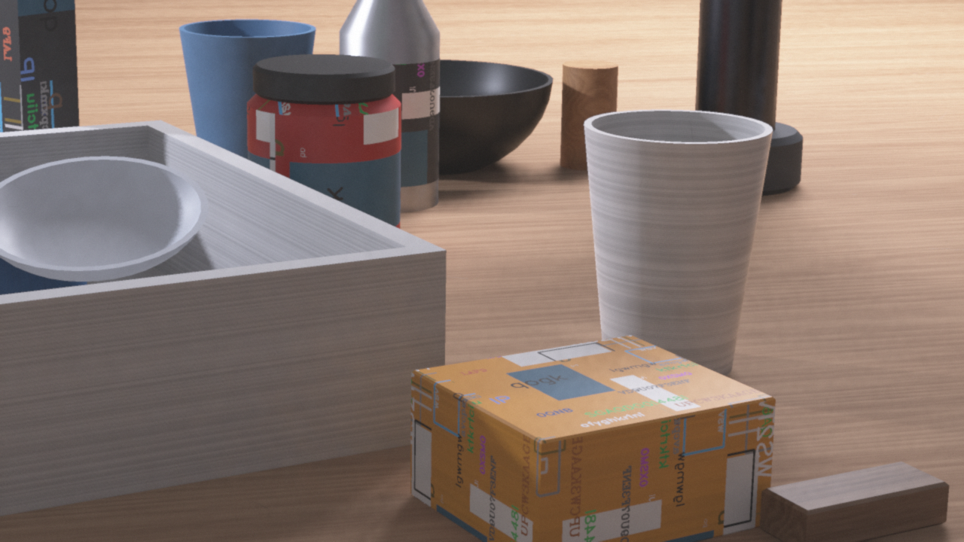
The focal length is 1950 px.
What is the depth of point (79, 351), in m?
0.67
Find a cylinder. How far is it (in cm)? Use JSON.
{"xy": [583, 103], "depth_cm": 124.1}
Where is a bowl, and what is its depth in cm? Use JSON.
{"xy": [97, 217], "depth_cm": 81.2}
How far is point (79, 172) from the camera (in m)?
0.82
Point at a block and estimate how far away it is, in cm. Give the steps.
Position in the image: (855, 505)
Opposite edges: (760, 525), (948, 488)
Apparent span = sqrt((948 - 760)**2 + (525 - 488)**2) = 192 px
True span ~ 6.7 cm
Distance from the camera = focal length * true span / apparent span = 1950 * 6.7 / 192 = 68.0 cm
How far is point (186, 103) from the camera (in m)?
1.47
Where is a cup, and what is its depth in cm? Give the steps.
Position in the image: (675, 226)
Opposite edges: (592, 222), (751, 249)
Apparent span = sqrt((751 - 592)**2 + (249 - 222)**2) = 161 px
True span ~ 6.8 cm
Distance from the camera = focal length * true span / apparent span = 1950 * 6.8 / 161 = 82.4 cm
